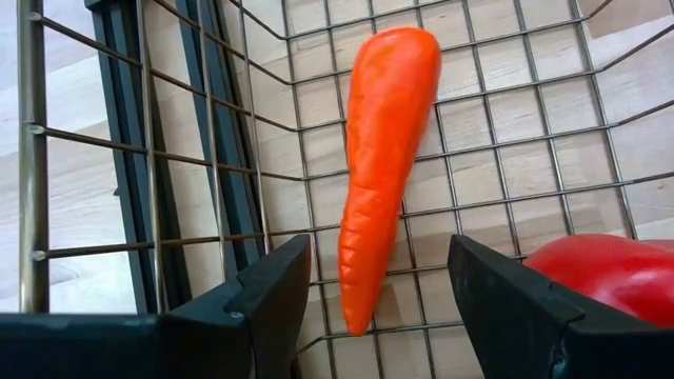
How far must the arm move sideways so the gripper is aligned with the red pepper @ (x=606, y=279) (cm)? Should be 6.5 cm right.
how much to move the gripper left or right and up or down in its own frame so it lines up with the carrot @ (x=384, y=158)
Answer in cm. Move the gripper 0.8 cm right and 2.0 cm up.
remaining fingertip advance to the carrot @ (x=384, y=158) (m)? 0.042 m or so.
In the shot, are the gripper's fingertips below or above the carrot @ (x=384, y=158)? In the shot, the gripper's fingertips are below the carrot @ (x=384, y=158).
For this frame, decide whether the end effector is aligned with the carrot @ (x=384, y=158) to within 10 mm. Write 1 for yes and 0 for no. 0
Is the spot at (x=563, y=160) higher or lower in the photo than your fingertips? In the photo, the spot at (x=563, y=160) appears higher than the fingertips.
